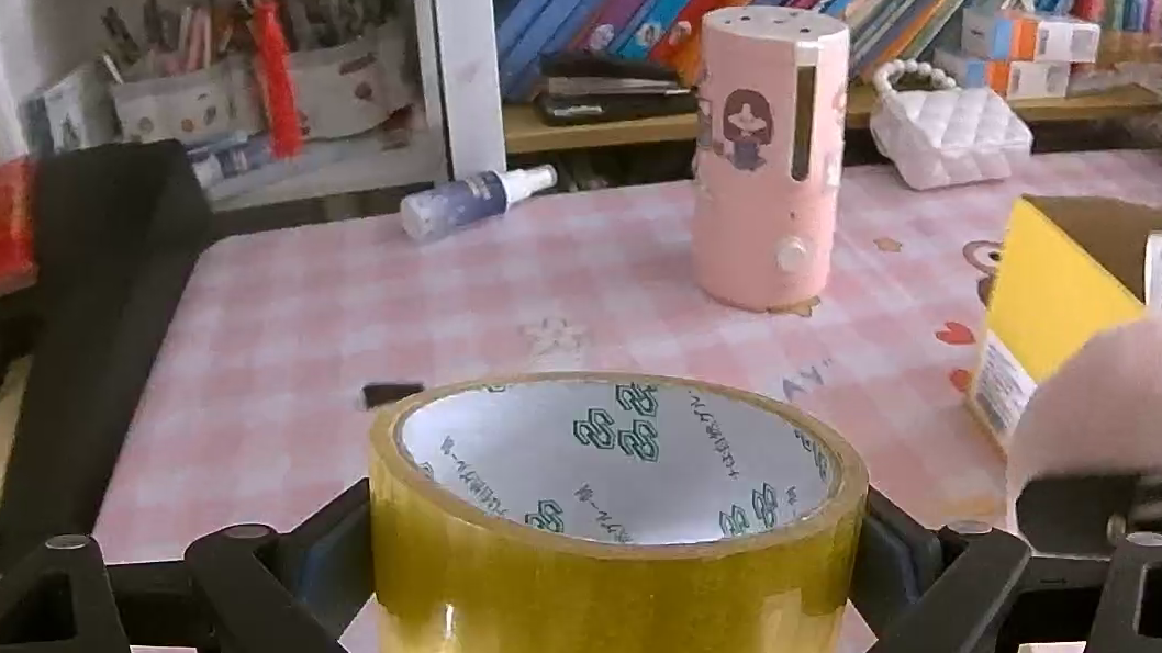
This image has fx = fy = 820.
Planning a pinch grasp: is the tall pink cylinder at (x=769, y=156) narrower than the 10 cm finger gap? Yes.
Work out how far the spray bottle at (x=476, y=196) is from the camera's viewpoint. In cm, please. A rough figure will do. Maybe 56 cm.
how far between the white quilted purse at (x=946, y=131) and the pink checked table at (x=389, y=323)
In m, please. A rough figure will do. 0.44 m or so.
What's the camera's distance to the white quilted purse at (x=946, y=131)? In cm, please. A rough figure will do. The depth is 60 cm.
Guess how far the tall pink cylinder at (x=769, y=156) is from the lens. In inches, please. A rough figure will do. Estimated at 17 in.
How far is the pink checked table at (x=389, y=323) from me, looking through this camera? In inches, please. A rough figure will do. It's about 19 in away.
